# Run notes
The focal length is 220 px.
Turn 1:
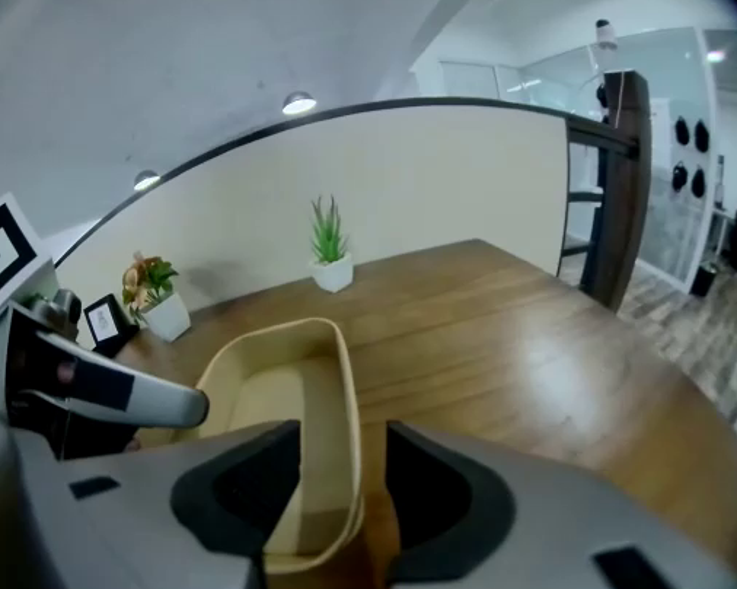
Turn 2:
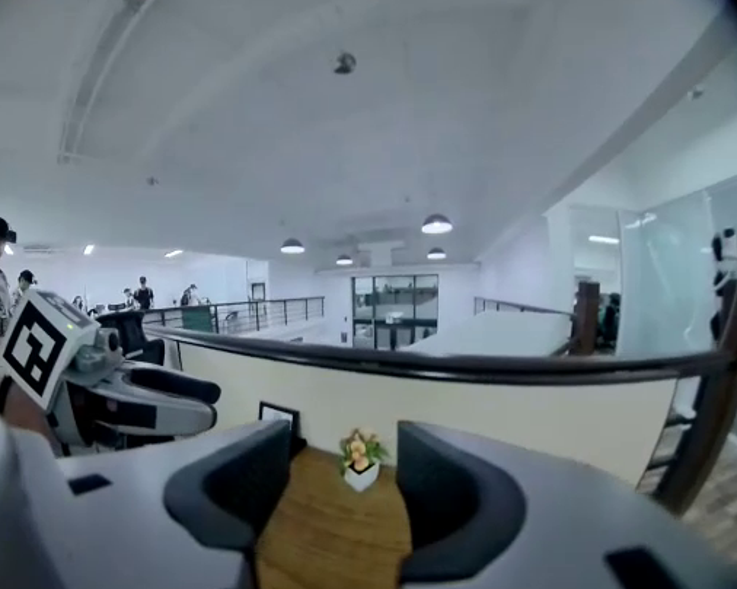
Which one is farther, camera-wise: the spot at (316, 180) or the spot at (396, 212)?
spot at (396, 212)
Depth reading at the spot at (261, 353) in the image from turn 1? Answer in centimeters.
18.6
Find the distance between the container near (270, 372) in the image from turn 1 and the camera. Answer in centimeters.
19.5
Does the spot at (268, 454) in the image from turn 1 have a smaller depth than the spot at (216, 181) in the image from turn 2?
yes
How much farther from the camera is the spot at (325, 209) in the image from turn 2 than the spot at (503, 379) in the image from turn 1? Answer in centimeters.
475.4
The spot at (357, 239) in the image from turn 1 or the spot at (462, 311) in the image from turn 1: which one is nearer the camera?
spot at (462, 311) in the image from turn 1
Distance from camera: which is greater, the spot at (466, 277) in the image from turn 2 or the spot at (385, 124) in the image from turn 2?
spot at (466, 277) in the image from turn 2
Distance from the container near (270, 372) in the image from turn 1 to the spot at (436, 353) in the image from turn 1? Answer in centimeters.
15.9
